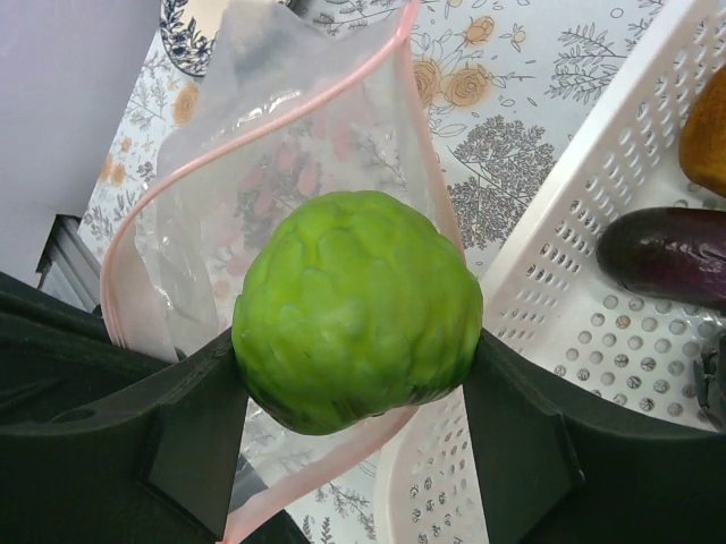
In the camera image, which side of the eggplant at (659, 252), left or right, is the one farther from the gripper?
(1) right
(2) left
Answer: 1
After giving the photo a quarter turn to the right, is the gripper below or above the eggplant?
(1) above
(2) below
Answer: 1
